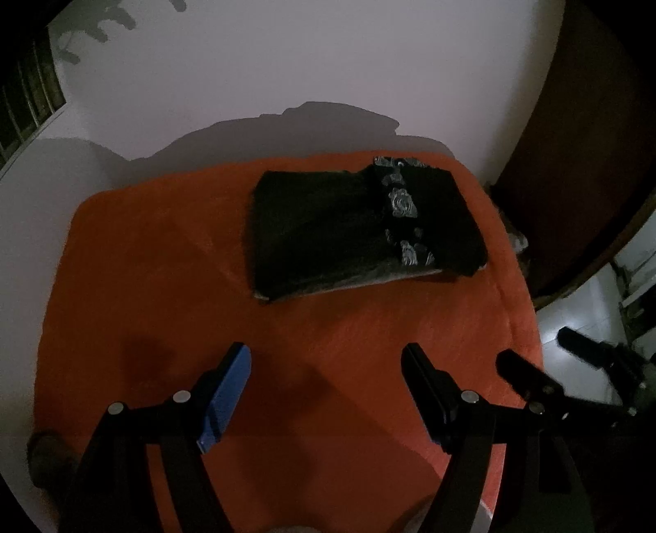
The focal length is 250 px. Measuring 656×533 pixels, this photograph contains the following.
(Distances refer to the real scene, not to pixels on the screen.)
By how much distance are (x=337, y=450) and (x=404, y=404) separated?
5.67 inches

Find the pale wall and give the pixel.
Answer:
[328, 74]

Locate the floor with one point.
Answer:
[574, 320]

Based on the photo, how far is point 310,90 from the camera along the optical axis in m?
0.65

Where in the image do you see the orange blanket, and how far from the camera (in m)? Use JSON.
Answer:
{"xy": [164, 267], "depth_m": 0.491}

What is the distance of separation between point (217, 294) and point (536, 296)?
1.14 meters

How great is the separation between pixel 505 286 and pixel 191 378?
72.5 cm

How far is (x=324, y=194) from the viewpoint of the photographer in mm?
524

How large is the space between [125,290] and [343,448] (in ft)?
1.89

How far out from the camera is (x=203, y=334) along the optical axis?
1.416ft

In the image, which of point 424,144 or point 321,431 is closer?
point 321,431

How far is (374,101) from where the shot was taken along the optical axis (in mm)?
696

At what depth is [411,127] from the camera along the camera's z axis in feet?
2.58

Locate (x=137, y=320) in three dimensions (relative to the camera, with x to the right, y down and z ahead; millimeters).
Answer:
(-412, 96, 428)

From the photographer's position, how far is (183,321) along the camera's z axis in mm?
439

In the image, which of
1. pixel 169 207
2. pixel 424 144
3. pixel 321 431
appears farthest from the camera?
pixel 424 144

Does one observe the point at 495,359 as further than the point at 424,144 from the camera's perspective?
No

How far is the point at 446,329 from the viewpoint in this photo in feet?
1.54

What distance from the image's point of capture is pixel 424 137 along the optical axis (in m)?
0.83

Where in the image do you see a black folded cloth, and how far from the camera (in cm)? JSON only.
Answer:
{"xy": [365, 234], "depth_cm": 47.2}

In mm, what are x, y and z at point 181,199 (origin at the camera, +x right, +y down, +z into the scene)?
(-407, -214, 594)
